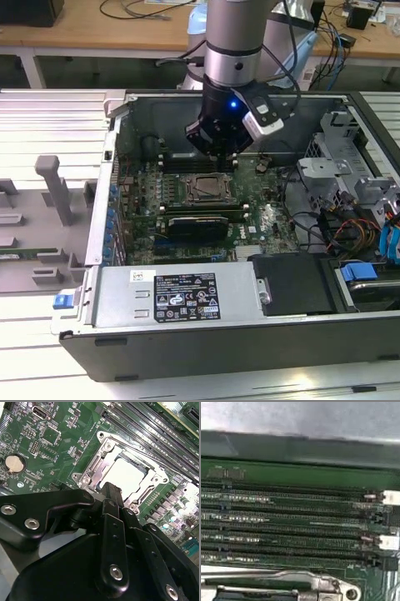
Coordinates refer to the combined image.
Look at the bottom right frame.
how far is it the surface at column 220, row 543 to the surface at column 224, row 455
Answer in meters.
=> Estimated: 0.044 m.
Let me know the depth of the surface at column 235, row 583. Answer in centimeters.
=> I'd estimate 20.3 cm.
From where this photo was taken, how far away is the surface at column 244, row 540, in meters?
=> Depth: 0.205 m.
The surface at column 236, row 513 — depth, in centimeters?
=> I'd estimate 20.4 cm.
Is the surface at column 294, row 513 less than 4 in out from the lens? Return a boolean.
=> false
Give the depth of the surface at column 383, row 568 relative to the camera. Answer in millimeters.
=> It's about 198 mm away.
